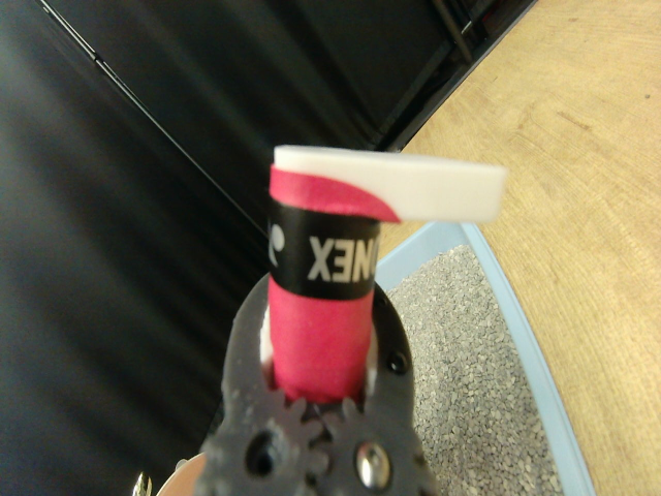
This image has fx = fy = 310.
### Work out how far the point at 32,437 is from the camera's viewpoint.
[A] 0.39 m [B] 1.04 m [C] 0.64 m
[A] 0.39 m

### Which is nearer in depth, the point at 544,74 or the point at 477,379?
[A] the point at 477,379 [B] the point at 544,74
[A] the point at 477,379

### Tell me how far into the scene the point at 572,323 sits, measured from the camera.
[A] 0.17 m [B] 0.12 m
[A] 0.17 m

